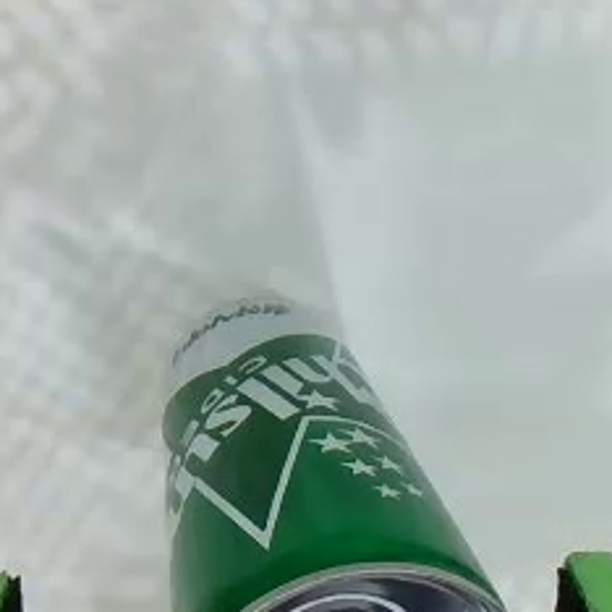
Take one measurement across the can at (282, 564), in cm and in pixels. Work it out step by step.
Physical size ≈ 4.7 cm
Edge pixels: (172, 574), (469, 549)
Apparent size = √((469 − 172)² + (574 − 549)²) = 298 px
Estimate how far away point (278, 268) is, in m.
0.246
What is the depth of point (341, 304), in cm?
25.1
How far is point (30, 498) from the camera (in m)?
0.255
